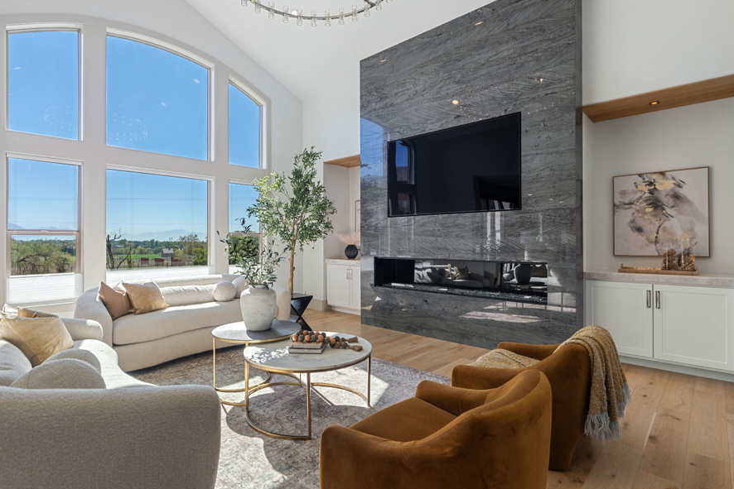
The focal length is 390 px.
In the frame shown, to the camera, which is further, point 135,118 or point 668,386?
point 135,118

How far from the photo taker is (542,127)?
383 cm

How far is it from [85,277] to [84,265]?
15 centimetres

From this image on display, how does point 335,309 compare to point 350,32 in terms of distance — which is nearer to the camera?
point 350,32

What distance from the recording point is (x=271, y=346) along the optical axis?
2737 mm

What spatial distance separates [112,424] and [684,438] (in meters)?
2.90

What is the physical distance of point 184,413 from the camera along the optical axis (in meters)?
1.08

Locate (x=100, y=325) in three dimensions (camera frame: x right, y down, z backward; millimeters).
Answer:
(-2085, 633, -3032)

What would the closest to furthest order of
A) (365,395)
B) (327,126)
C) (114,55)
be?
1. (365,395)
2. (114,55)
3. (327,126)

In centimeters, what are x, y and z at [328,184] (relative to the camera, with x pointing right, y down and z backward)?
(-63, -97, -632)

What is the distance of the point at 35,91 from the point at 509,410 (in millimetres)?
5638

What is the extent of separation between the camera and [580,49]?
3.76 metres

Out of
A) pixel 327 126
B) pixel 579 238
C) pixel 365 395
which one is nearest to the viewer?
pixel 365 395

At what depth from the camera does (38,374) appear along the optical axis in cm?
122

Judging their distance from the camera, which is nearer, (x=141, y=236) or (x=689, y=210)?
(x=689, y=210)

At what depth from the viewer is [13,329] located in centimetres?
213

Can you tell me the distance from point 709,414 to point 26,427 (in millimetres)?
3584

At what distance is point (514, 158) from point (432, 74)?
1.46 m

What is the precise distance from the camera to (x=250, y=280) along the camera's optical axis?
10.1 feet

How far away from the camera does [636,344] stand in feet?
11.9

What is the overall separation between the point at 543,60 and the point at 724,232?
2.27 m

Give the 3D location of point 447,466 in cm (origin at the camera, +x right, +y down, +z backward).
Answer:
(22, 62, -112)

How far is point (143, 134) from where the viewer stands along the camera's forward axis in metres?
5.09
